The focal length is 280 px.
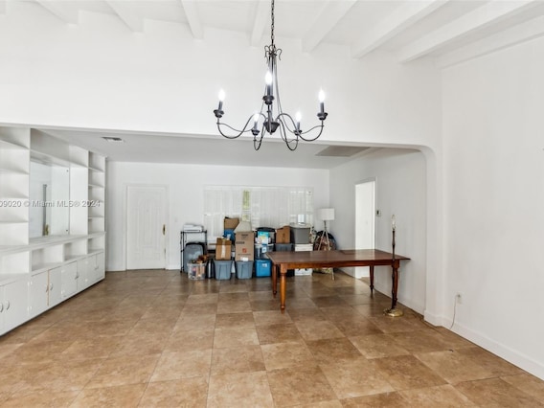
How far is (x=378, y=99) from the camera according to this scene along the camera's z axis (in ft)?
11.2

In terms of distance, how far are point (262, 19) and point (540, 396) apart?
406cm

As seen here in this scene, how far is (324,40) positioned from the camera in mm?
3235

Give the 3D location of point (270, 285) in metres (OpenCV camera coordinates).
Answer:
(-0.02, 1.65, 5.68)

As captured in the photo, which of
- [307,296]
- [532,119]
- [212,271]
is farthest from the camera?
[212,271]

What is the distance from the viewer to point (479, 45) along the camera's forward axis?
9.60 feet

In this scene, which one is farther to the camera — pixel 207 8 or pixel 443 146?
pixel 443 146

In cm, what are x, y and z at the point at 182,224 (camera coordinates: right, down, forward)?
(-221, 51, 709)

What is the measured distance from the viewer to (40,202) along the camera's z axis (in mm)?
4800

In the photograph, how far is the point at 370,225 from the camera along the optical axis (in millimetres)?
6081

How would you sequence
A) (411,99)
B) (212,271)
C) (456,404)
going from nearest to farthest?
(456,404)
(411,99)
(212,271)

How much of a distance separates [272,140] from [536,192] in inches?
104

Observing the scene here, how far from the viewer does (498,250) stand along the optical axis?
9.37ft

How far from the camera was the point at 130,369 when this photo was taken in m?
2.70

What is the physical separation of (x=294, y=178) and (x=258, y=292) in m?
3.40

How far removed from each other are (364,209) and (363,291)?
1857mm

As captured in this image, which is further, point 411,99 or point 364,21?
point 411,99

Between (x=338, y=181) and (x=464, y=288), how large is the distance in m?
4.16

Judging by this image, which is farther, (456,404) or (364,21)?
(364,21)

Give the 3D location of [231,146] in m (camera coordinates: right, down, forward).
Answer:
(-0.70, -1.02, 4.96)

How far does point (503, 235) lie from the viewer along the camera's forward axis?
2.81m

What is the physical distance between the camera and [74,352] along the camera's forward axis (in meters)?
3.04

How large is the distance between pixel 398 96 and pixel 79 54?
357cm
